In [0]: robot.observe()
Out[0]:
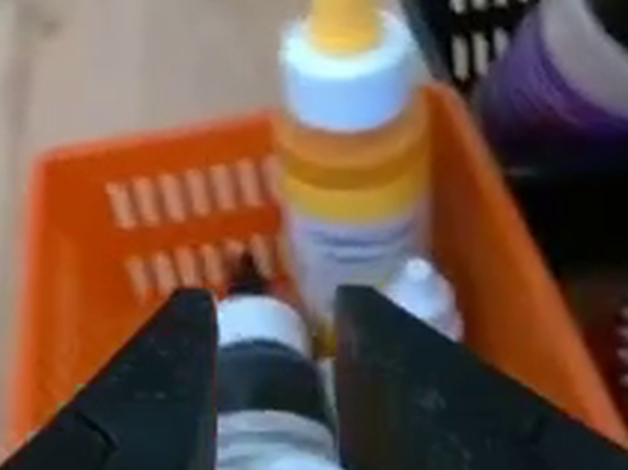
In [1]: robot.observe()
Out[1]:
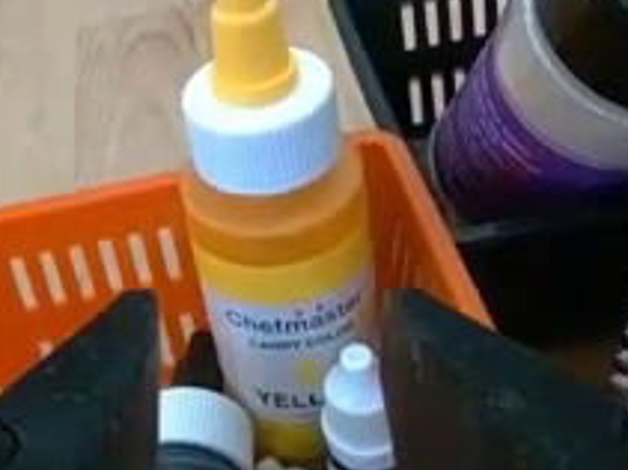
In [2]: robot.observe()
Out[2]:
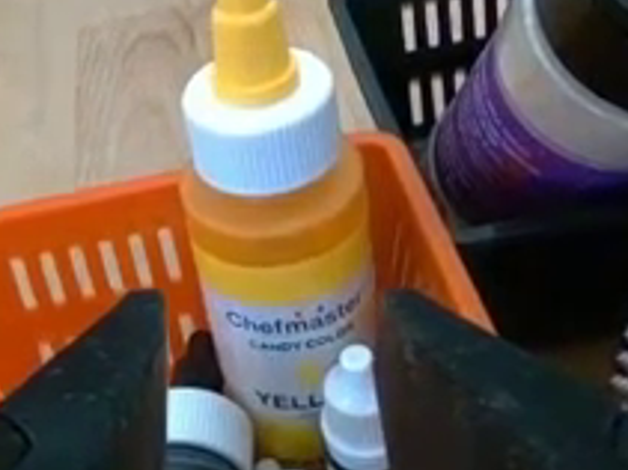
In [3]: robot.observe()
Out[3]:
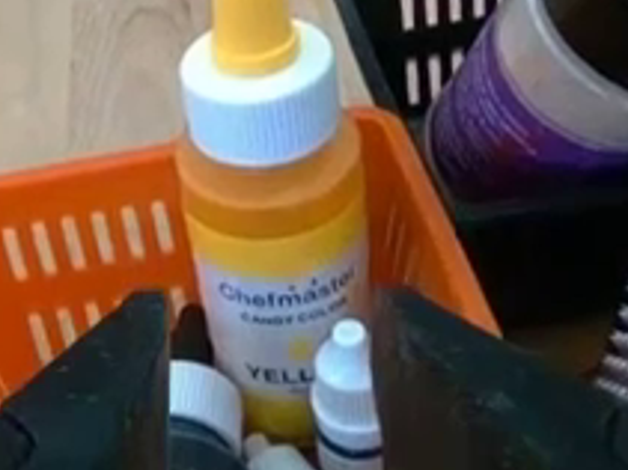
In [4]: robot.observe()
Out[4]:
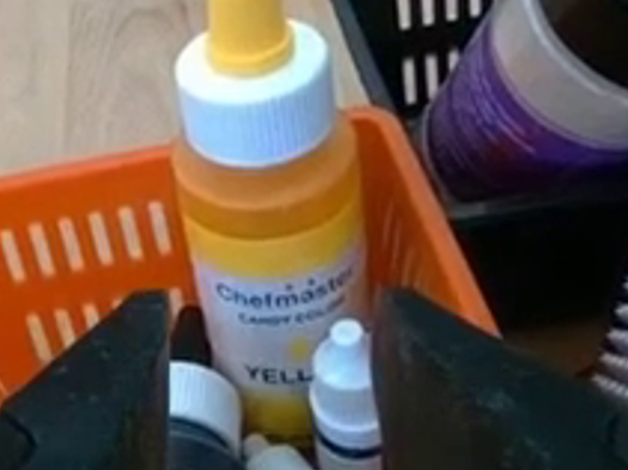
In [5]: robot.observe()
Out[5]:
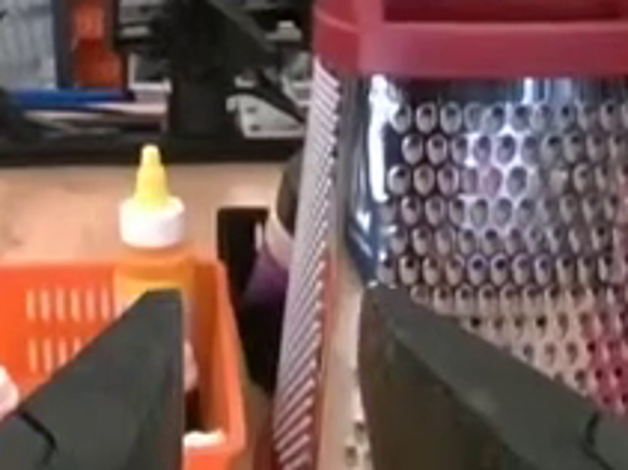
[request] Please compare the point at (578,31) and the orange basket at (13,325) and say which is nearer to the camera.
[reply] The point at (578,31)
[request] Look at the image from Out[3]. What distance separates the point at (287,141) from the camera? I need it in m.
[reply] Roughly 0.165 metres
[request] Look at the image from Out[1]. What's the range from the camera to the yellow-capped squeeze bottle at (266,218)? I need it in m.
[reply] Roughly 0.171 metres
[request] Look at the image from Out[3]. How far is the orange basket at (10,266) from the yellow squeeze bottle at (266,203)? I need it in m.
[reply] Roughly 0.081 metres
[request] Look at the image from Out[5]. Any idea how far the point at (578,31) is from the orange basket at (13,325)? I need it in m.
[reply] Roughly 0.284 metres
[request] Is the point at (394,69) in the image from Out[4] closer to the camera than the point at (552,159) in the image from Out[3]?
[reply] Nope
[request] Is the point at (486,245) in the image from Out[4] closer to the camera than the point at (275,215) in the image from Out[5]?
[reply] Yep
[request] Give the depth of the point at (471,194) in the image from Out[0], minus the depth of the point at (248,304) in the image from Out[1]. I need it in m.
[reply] 0.047 metres
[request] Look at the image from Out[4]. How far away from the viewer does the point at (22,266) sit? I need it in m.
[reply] Roughly 0.221 metres
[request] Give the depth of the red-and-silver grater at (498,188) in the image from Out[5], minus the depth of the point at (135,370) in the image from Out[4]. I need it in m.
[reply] 0.219 metres
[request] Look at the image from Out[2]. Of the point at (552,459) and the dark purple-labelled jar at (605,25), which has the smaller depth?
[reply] The point at (552,459)
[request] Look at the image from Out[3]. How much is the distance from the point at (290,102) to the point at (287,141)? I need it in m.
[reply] Roughly 0.007 metres
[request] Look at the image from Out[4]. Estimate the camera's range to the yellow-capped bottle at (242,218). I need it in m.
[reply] Roughly 0.172 metres
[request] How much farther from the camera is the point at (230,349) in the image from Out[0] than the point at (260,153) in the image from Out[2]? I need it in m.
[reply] 0.066 metres
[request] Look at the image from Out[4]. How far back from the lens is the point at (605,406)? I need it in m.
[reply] Roughly 0.080 metres
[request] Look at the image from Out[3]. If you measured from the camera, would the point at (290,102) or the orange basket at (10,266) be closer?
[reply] The point at (290,102)
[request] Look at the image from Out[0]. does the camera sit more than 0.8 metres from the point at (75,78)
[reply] Nope
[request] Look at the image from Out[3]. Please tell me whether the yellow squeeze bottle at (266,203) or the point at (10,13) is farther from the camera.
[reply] The point at (10,13)
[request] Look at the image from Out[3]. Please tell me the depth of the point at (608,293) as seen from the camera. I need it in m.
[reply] Roughly 0.227 metres
